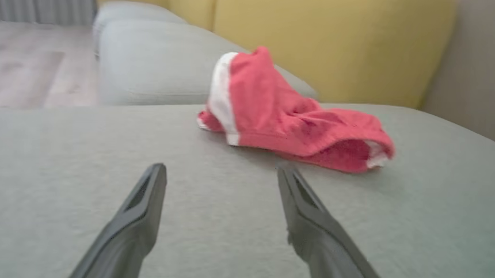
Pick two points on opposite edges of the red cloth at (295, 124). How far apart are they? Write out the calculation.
True span ≈ 19.5 cm
Endpoints: (213, 75), (369, 169)
Span in pixels = √((369 − 213)² + (169 − 75)²) = 182 px
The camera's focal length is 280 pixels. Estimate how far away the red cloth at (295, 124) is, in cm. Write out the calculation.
Distance = focal length × true span ÷ span in pixels = 280 × 19.5 ÷ 182 = 30.0 cm
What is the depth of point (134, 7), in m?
2.04
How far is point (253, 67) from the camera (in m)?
0.30
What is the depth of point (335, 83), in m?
0.80
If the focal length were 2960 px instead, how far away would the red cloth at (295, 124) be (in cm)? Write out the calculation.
Distance = focal length × true span ÷ span in pixels = 2960 × 19.5 ÷ 182 = 317.1 cm
